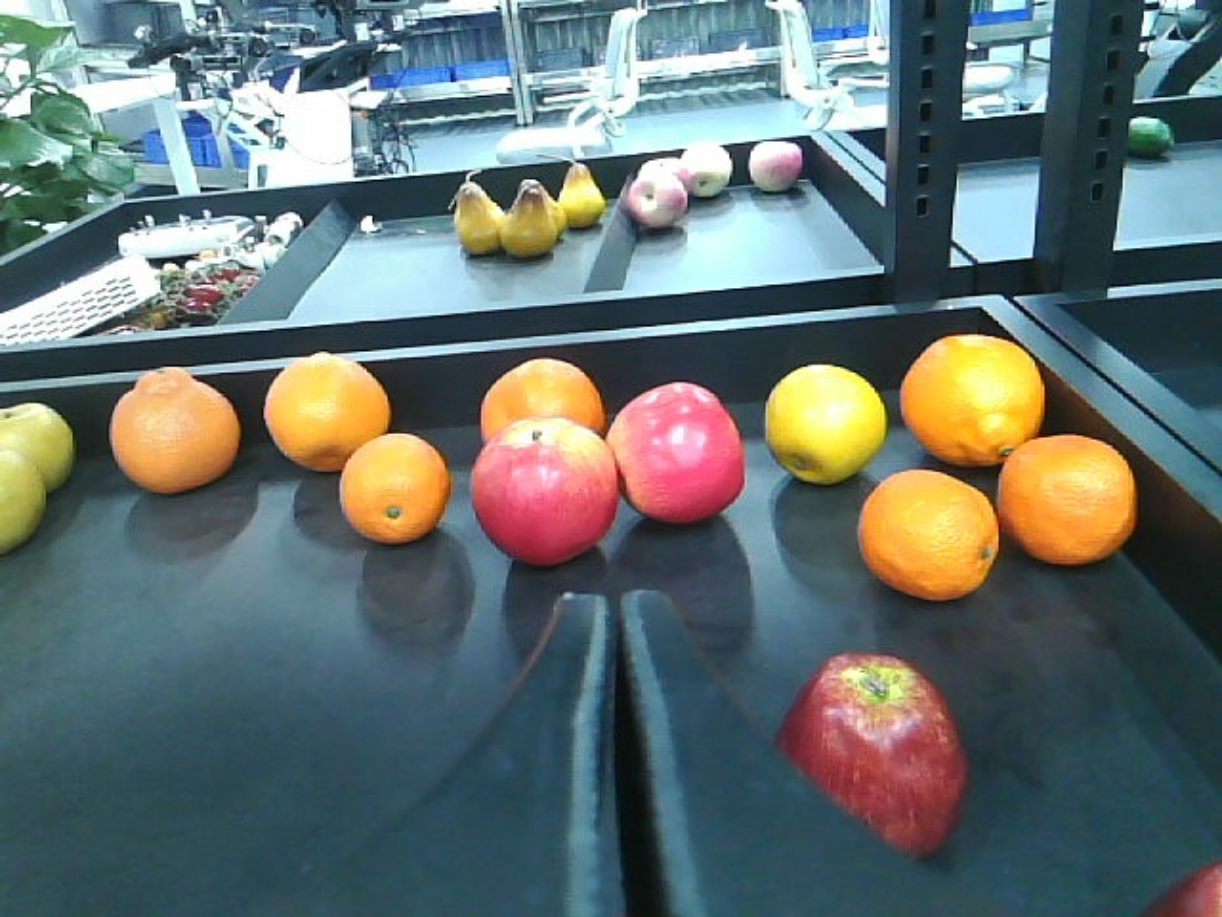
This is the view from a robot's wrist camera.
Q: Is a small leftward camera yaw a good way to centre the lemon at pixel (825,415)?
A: No
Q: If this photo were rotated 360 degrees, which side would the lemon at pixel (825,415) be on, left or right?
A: Right
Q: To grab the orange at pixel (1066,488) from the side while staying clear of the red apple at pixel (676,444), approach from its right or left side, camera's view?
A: Right
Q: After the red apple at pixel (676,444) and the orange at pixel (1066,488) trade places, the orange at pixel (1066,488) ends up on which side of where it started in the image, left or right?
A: Left
